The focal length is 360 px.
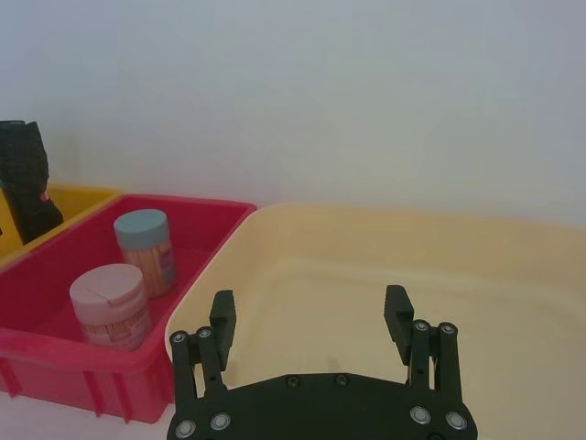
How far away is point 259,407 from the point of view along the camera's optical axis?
10.2cm

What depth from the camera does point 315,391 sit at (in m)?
0.106

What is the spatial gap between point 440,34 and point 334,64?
99 millimetres

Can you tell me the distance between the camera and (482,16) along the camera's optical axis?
0.307 meters

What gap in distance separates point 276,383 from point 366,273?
29.4 centimetres

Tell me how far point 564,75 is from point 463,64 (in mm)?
83

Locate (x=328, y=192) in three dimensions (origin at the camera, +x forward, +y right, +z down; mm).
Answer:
(422, 39, -32)

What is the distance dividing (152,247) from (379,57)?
281 mm

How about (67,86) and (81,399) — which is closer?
(81,399)

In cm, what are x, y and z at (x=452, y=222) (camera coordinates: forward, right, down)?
(37.4, 16.5, 0.2)

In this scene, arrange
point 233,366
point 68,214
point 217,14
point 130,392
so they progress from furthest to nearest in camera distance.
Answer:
point 68,214
point 217,14
point 233,366
point 130,392

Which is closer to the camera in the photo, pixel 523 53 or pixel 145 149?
pixel 523 53

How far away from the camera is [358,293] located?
0.369 metres

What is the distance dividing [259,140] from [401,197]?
0.174 metres

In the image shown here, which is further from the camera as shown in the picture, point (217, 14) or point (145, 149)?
point (145, 149)

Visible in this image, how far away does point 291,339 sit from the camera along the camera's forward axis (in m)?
0.319

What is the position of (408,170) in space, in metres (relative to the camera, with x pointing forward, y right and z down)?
(0.384, 0.122, -0.053)

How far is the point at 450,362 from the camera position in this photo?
130mm

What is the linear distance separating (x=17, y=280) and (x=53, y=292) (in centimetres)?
4.0

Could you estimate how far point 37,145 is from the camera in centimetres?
38.2

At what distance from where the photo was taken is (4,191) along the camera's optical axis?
0.382m

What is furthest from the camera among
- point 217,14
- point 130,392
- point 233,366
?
point 217,14

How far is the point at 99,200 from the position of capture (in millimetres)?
445
